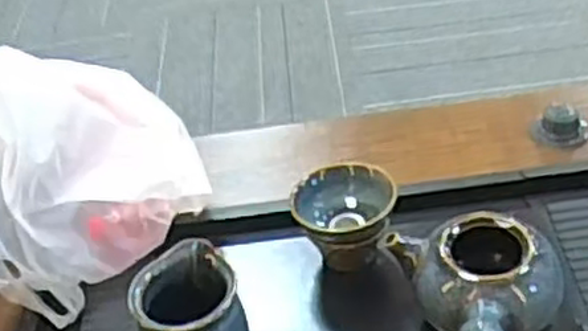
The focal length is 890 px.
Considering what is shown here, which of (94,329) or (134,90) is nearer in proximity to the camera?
(94,329)

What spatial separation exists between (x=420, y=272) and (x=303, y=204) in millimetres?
106

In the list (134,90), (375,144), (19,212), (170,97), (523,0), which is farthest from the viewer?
(523,0)

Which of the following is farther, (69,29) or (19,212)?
(69,29)

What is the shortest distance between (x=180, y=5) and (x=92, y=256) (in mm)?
1788

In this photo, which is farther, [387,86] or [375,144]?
[387,86]

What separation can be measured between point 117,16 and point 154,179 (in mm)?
1717

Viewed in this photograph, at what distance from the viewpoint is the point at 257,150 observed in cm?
78.9

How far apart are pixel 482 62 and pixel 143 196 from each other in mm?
1461

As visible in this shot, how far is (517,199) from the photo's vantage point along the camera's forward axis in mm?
700

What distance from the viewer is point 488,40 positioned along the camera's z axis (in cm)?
205.6

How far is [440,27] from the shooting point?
2.12m

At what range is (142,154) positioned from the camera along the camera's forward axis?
681 millimetres

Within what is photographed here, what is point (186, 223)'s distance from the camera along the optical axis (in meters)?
0.70

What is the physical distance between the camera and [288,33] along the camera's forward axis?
2.18 m

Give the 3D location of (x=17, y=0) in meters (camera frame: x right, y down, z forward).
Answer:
(-0.767, -0.458, 2.481)

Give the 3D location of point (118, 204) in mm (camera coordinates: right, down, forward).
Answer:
(-129, 29, 657)

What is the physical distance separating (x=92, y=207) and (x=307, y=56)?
1483 millimetres

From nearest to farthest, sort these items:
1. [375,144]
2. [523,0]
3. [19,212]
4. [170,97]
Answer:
1. [19,212]
2. [375,144]
3. [170,97]
4. [523,0]

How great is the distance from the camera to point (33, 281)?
63.9cm

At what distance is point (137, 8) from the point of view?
233.4 centimetres

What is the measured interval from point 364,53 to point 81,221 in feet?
4.92

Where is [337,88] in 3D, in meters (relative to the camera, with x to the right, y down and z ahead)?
(0.095, -0.171, 1.963)
